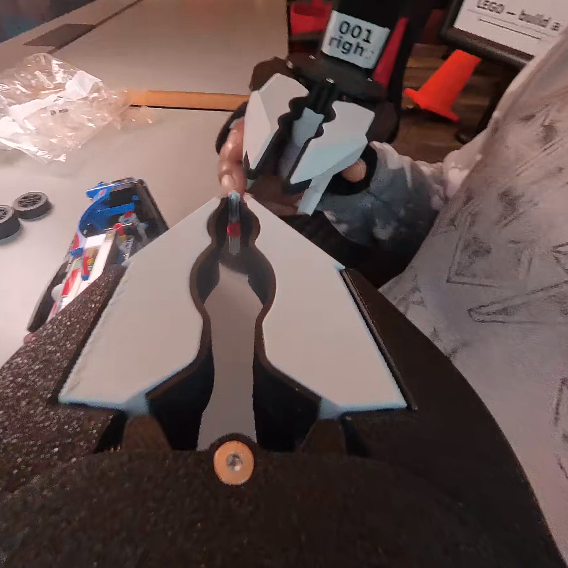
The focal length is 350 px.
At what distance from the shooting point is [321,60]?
0.241m

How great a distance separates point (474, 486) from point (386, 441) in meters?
0.013

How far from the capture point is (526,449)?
19.4 centimetres

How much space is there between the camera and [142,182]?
289 mm

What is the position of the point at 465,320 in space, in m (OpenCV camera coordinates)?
(0.109, 0.018, 0.242)

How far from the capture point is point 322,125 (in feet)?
0.577

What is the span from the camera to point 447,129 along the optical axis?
2.281m

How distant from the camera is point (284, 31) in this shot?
98.2 cm

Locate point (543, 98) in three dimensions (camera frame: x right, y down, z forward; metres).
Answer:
(0.165, -0.123, 0.238)

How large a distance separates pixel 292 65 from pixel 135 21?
1164mm

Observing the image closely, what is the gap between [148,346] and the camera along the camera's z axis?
0.073 meters

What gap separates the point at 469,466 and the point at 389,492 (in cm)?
1.6

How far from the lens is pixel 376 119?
20.4 centimetres

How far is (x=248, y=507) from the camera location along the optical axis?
52mm

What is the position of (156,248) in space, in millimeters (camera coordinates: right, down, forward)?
(-38, -11, 98)
